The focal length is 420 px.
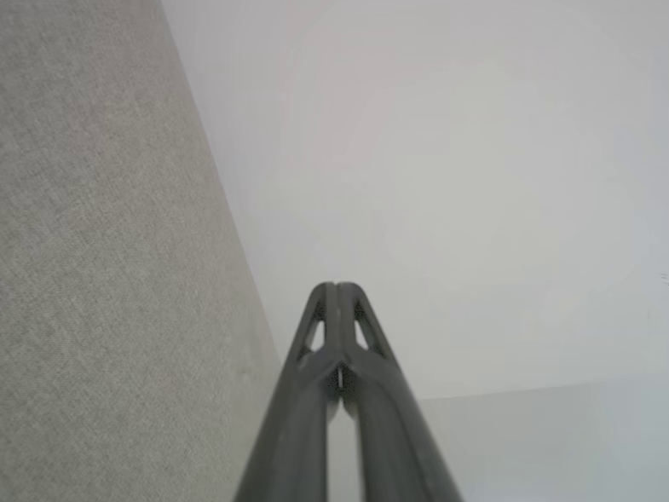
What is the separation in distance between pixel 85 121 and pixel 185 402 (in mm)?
183

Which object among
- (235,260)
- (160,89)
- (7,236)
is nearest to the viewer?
(7,236)

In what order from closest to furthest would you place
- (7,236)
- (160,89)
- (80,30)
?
(7,236) → (80,30) → (160,89)

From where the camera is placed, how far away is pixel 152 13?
31.6 cm

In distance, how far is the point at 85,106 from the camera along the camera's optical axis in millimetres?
222

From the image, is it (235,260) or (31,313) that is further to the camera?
(235,260)

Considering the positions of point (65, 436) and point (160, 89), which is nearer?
point (65, 436)

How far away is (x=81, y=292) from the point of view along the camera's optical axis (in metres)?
0.204

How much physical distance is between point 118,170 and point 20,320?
10.3 cm

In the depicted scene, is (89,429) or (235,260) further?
(235,260)

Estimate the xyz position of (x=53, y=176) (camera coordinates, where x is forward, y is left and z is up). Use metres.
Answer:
(0.195, 0.132, 0.035)

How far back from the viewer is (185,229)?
313 mm

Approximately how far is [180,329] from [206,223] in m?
0.101

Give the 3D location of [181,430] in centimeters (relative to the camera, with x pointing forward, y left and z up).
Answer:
(27.5, 9.8, -11.6)

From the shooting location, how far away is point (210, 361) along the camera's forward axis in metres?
0.324

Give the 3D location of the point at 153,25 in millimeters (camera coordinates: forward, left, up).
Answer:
(315, 140, 173)

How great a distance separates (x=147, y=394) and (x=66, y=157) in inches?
5.40

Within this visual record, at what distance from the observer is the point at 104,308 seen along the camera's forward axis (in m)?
0.218

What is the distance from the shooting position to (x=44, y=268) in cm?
18.5

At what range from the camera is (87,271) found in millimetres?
210

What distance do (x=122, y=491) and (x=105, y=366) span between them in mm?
65

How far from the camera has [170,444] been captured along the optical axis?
261 millimetres

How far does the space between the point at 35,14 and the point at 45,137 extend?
6.2 cm
